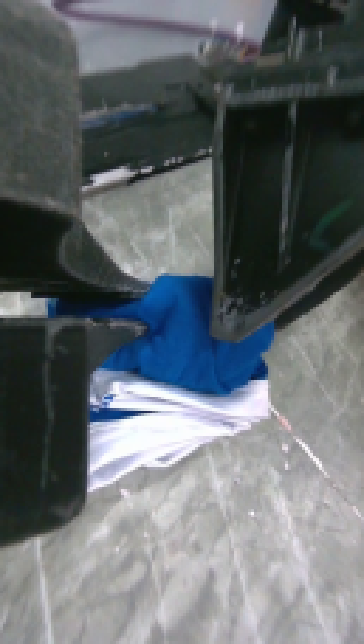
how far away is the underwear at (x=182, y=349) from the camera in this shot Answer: 14.3 cm
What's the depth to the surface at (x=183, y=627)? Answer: 12.6 cm
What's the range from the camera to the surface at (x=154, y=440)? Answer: 13.8 cm
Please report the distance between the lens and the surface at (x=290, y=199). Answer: 11.2 cm
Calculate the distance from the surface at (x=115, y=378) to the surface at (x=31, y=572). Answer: 7.9 cm
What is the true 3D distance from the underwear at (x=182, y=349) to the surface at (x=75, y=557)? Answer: 9.2 cm
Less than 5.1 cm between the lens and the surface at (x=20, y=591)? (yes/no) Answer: no
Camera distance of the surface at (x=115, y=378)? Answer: 14.9 cm
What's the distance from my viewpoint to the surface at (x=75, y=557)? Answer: 13.0 cm
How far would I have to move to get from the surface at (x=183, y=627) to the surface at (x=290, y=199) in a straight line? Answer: 16.2 cm
